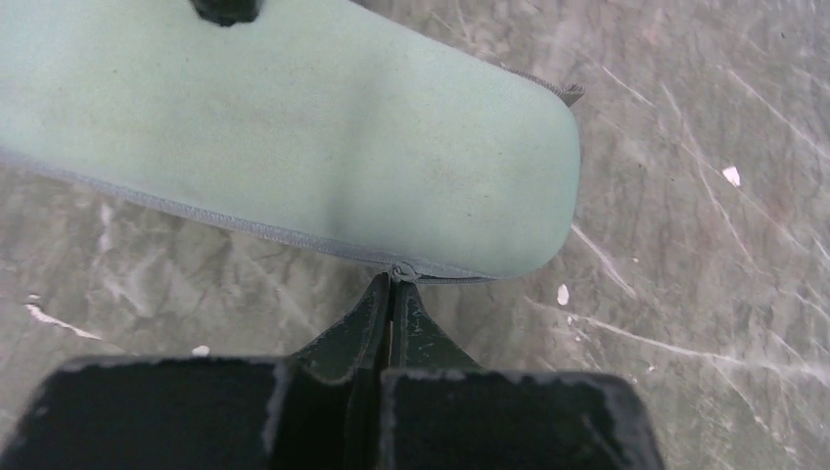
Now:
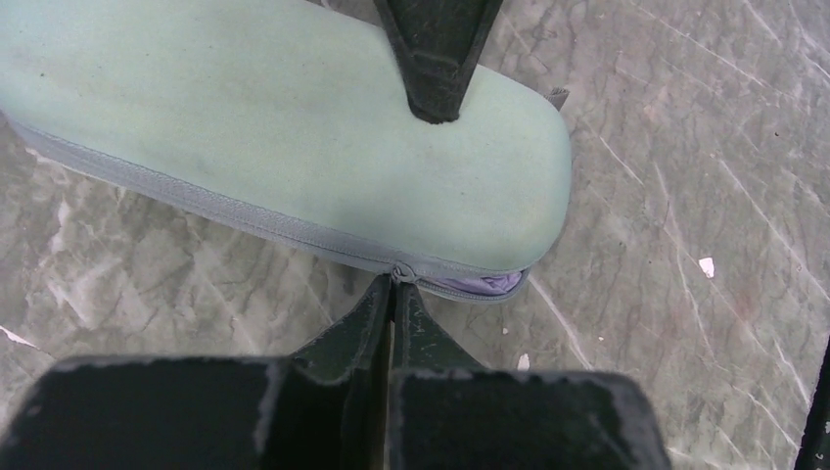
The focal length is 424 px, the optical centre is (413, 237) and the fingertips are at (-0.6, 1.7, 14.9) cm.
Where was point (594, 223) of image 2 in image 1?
[610, 150]
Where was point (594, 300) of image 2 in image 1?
[623, 224]
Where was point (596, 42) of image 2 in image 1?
out of view
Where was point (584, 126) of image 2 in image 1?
[585, 59]
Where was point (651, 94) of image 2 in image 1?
[647, 17]
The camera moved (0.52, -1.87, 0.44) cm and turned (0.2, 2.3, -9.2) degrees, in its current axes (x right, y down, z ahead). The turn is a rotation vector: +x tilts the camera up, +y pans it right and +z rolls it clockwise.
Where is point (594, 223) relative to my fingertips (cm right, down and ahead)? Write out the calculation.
Match in image 1: (610, 150)
Lens distortion: small
Without the rotation = (610, 150) rotated by (-0.2, -2.3, 9.2) degrees = (601, 184)
Shift in y = 184 - 223 = -39 px
Pixels from centre = 184 - 237 = -53 px
Depth = (focal length * move down - pixels from centre * move ahead) / shift = (424 * (-1.87) - (-53) * 0.44) / (-39) = (-792.88 - (-23.32)) / (-39) = -769.56 / (-39) = 19.7 cm
Right of the camera = (x - centre x) * depth / focal length = (594 - 413) * 19.7 / 424 = 8.4 cm
Down from the camera = (y - centre y) * depth / focal length = (223 - 237) * 19.7 / 424 = -0.7 cm
Offset = (right, down, depth) - fingertips = (8.4, -0.7, 19.7) - (-0.6, 1.7, 14.9) = (9.0, -2.4, 4.8) cm
Between the fingers? no
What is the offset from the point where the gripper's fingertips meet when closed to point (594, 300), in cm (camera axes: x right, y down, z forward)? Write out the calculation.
Match in image 1: (623, 224)
Lens distortion: small
Without the rotation = (623, 224) rotated by (-0.2, -2.3, 9.2) degrees = (602, 257)
Shift in y = 257 - 300 = -43 px
Pixels from centre = 257 - 237 = 20 px
Depth = (focal length * move down - pixels from centre * move ahead) / shift = (424 * (-1.87) - 20 * 0.44) / (-43) = (-792.88 - 8.8) / (-43) = -801.68 / (-43) = 18.6 cm
Right of the camera = (x - centre x) * depth / focal length = (594 - 413) * 18.6 / 424 = 7.9 cm
Down from the camera = (y - centre y) * depth / focal length = (300 - 237) * 18.6 / 424 = 2.8 cm
Offset = (right, down, depth) - fingertips = (7.9, 2.8, 18.6) - (-0.6, 1.7, 14.9) = (8.5, 1.1, 3.7) cm
Between the fingers? no
